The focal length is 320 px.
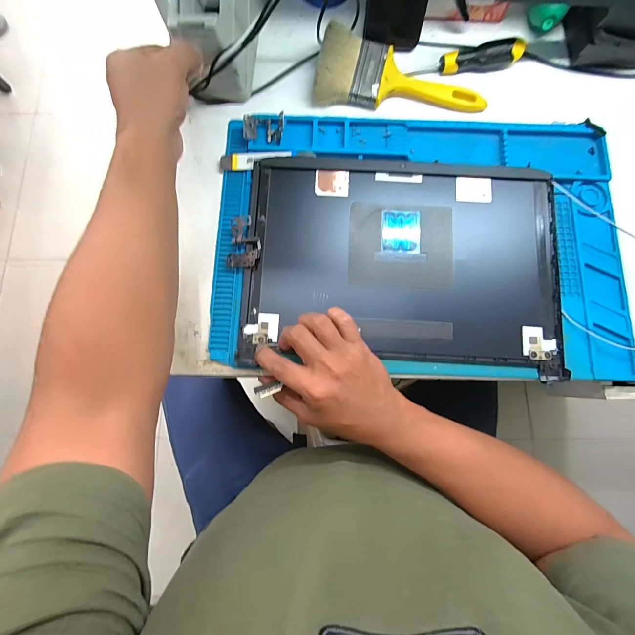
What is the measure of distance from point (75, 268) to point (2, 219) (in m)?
1.386

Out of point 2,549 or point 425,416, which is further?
point 425,416

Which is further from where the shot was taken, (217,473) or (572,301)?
(217,473)

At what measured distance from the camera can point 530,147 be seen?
41.5 cm

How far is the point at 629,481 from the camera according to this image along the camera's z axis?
1072mm

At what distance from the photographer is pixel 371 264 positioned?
0.377 metres

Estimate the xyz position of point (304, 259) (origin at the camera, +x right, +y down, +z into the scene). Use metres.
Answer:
(-0.016, -0.068, 0.377)

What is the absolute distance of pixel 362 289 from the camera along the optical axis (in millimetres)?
375

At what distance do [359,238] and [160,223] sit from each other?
212 mm

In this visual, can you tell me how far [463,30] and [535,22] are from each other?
9.6cm

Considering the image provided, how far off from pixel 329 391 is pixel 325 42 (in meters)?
0.434

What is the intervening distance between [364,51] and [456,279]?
315mm

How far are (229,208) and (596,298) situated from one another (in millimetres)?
448

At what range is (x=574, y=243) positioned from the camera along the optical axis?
39.1cm

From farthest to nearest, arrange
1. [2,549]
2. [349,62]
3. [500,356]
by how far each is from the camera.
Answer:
[349,62]
[500,356]
[2,549]

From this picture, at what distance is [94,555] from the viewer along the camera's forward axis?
6.57 inches

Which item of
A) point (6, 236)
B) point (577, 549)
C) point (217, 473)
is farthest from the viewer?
point (6, 236)

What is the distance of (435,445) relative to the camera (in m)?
0.323

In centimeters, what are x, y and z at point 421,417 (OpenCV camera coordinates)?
(10.6, 10.2, 32.8)

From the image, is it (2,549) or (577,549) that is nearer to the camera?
(2,549)

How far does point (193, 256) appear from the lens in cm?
38.3

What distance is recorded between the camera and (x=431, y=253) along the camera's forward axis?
0.377 m

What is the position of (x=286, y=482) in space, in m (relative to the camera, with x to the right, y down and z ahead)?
(-0.031, 0.169, 0.328)
